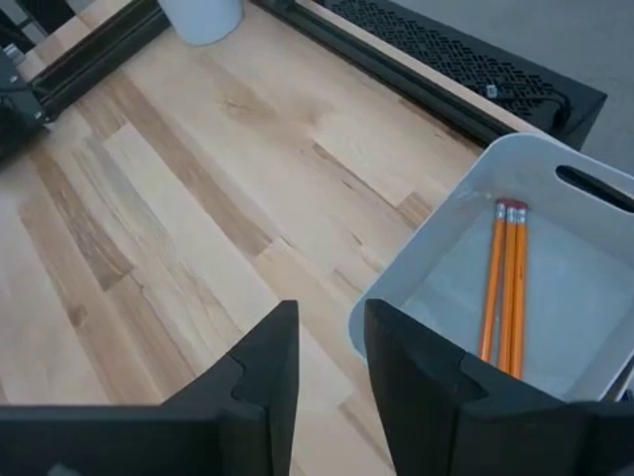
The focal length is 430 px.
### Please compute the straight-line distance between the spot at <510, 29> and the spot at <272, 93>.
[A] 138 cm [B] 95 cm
[A] 138 cm

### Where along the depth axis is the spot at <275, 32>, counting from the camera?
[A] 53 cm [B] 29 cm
[A] 53 cm

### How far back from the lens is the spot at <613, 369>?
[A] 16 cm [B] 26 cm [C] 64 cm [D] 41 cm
[B] 26 cm

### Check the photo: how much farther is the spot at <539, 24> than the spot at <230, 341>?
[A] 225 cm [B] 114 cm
[B] 114 cm

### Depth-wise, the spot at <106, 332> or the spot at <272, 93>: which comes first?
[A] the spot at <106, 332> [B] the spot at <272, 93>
[A] the spot at <106, 332>

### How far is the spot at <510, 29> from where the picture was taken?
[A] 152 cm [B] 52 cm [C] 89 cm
[A] 152 cm

